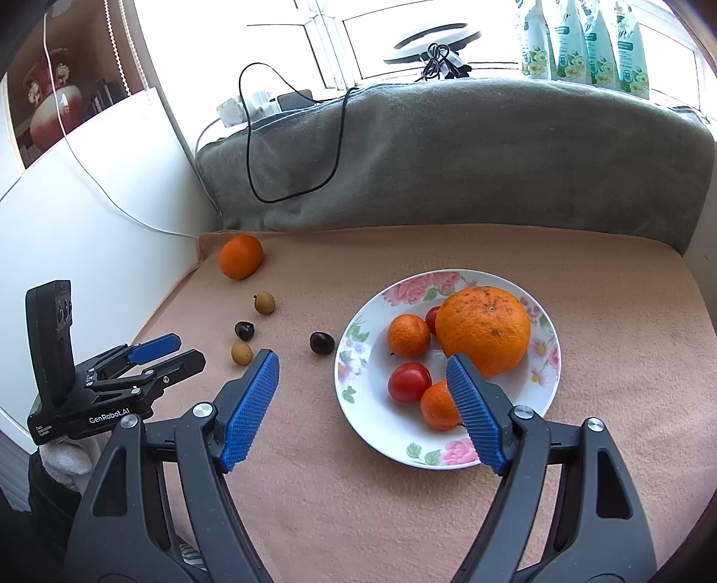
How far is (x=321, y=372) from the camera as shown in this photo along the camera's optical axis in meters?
0.25

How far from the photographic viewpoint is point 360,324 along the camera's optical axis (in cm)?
24.4

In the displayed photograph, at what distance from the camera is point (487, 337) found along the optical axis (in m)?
0.17

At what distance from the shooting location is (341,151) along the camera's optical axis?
12.26 inches

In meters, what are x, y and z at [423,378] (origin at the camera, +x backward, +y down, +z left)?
(-0.188, 0.068, -0.046)

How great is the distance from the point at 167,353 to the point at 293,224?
273mm

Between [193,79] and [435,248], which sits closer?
[435,248]

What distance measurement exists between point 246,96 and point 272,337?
35.7 cm

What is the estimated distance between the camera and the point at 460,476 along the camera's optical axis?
0.14 meters

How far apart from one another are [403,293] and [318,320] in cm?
10.0

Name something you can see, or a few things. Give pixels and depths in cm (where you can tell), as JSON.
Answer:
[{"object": "black cable", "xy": [291, 196]}, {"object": "red tomato", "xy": [409, 381], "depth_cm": 18.9}, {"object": "small tangerine", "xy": [408, 335], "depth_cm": 21.4}, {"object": "floral plate", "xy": [372, 426], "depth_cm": 17.4}, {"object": "big rough orange", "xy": [483, 330], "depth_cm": 16.8}, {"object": "grey blanket", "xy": [448, 153], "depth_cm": 25.8}]

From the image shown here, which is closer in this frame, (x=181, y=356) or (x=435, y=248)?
(x=181, y=356)

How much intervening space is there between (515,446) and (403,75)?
3.688 ft

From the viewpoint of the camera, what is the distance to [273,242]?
1.507 feet

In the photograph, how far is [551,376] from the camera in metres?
0.15

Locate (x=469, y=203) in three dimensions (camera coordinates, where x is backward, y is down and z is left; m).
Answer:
(-0.295, -0.093, -0.128)

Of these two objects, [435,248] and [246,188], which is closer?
[435,248]

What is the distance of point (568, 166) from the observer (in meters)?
0.21
